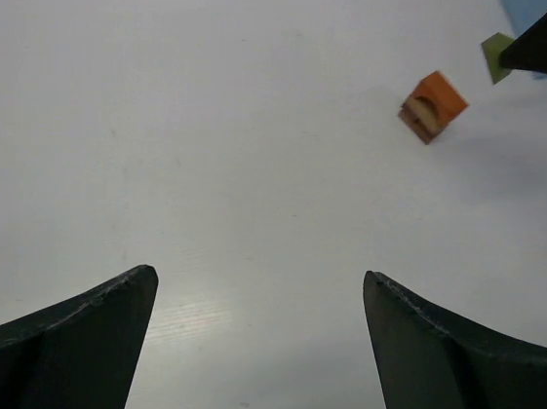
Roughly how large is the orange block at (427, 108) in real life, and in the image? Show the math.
Real span ≈ 7.4 cm
Edges: (410, 126), (452, 86)
Apparent span = √((452 − 410)² + (126 − 86)²) = 58 px
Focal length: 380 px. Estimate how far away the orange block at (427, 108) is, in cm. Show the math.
Distance from the camera = focal length × real span / apparent span = 380 × 7.4 / 58 = 48.5 cm
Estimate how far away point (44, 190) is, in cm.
44.4
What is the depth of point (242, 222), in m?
0.463
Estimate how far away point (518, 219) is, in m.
0.511
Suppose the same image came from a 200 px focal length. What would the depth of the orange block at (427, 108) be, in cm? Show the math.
Distance from the camera = focal length × real span / apparent span = 200 × 7.4 / 58 = 25.5 cm
